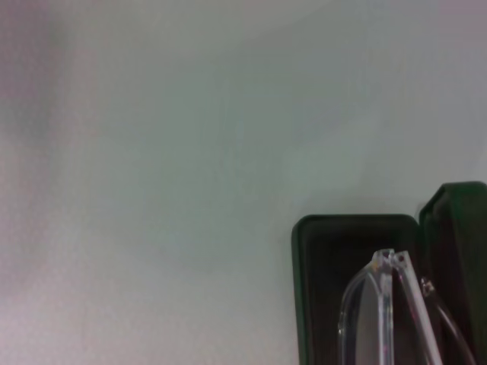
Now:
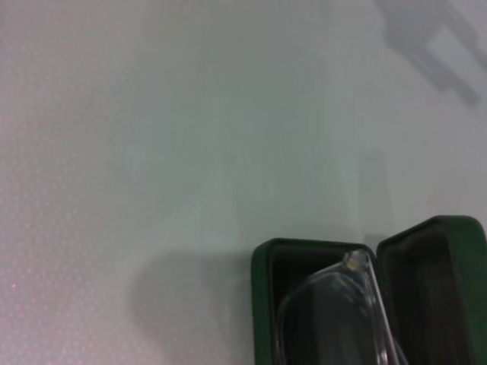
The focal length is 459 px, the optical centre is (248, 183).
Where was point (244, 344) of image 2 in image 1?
[291, 316]
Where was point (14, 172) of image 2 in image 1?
[93, 184]
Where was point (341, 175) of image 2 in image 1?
[395, 152]
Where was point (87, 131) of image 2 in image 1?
[147, 144]
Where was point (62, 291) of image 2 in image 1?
[133, 273]
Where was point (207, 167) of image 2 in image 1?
[252, 161]
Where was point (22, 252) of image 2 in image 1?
[102, 244]
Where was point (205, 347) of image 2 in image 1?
[254, 318]
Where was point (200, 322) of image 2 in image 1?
[248, 297]
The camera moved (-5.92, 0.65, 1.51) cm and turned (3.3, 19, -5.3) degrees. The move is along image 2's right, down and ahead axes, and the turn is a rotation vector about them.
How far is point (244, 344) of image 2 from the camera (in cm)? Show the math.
Same point in image 1: (291, 316)
Lens distortion: small
Corrected for the turn = (291, 316) rotated by (-3.3, -19, 5.3) degrees = (121, 346)
Shift in x = 121 - 244 = -123 px
Pixels from centre = 121 - 248 = -127 px
Depth = (focal length × move right - pixels from centre × move ahead) / shift = (459 × (-5.92) - (-127) × 1.51) / (-123) = (-2717.28 - (-191.77)) / (-123) = -2525.51 / (-123) = 20.5 cm
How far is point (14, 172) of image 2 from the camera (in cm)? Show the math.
Same point in image 1: (93, 184)
Lens distortion: small
Corrected for the turn = (93, 184) rotated by (-3.3, -19, 5.3) degrees = (-107, 188)
Shift in x = -107 - 14 = -121 px
Pixels from centre = -107 - 248 = -355 px
Depth = (focal length × move right - pixels from centre × move ahead) / shift = (459 × (-5.92) - (-355) × 1.51) / (-121) = (-2717.28 - (-536.05)) / (-121) = -2181.23 / (-121) = 18.0 cm
